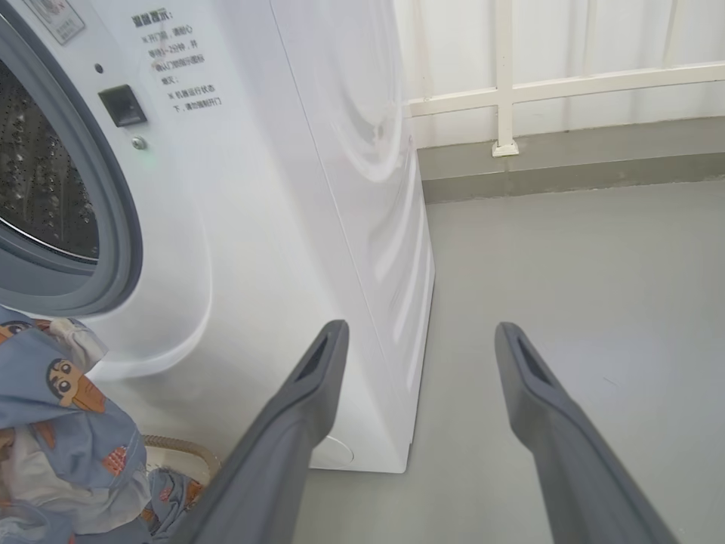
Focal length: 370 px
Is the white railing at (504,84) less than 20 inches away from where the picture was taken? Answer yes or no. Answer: no
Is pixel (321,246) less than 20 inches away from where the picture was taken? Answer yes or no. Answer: yes
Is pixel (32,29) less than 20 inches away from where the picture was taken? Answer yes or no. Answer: yes
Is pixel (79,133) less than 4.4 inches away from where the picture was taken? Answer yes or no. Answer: no
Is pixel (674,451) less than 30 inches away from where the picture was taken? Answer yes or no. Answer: yes
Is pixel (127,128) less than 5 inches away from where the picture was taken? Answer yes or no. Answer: no
